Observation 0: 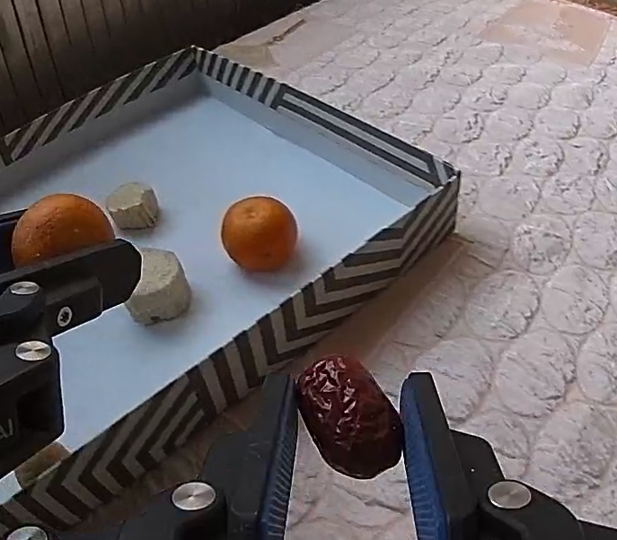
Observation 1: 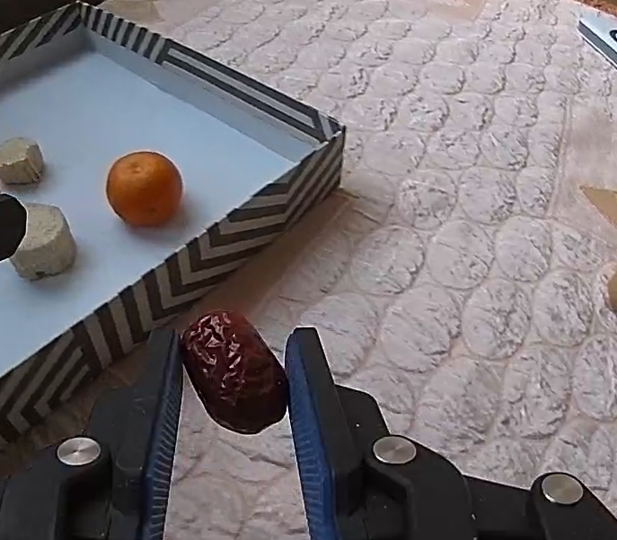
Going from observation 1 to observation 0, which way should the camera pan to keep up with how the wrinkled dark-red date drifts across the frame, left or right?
right
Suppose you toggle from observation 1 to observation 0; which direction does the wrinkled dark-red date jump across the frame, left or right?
right
